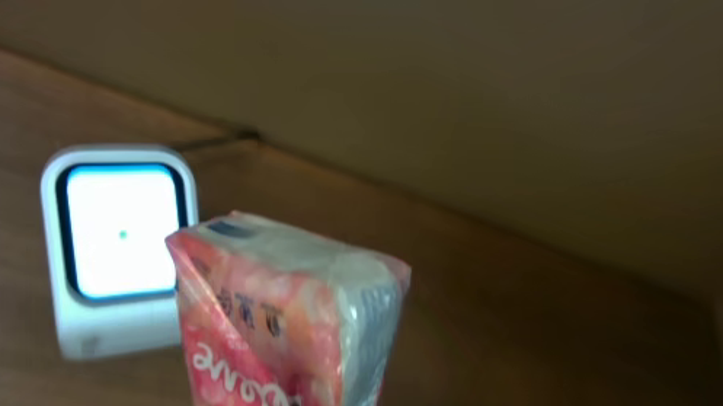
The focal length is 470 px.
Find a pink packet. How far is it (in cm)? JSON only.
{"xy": [290, 296], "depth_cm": 8.3}
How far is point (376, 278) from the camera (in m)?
0.088
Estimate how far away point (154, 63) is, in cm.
35.9
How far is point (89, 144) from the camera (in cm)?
36.8
